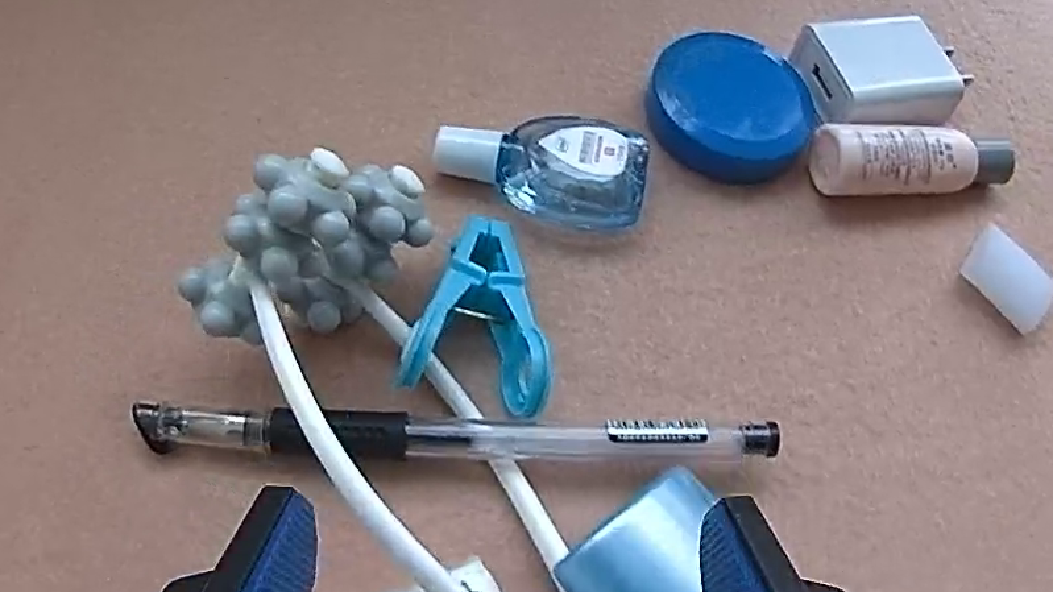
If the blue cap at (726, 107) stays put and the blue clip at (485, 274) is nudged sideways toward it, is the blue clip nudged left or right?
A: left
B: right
B

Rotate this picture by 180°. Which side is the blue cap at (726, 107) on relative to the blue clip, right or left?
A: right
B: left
B

